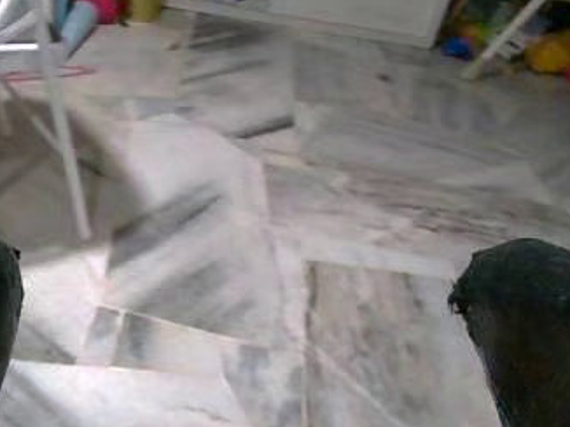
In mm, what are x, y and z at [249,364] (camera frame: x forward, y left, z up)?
(1156, 60, -246)

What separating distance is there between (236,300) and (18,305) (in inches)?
46.55

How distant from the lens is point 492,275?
97 millimetres

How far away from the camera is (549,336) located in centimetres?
8.3

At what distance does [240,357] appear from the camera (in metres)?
1.166

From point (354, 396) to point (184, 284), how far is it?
13.86 inches

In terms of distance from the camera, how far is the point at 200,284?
128.2cm

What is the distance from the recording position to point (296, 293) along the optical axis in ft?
4.364

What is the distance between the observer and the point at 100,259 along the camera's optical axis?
1265 mm

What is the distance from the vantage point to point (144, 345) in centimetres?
113.0

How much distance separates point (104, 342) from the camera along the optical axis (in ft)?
3.657

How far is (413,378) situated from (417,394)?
0.034 m

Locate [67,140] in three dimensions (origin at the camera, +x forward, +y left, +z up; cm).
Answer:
(112.8, 35.6, 11.9)

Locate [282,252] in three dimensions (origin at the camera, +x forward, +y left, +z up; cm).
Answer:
(141.9, 0.9, -7.8)

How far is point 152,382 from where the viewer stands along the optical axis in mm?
1074
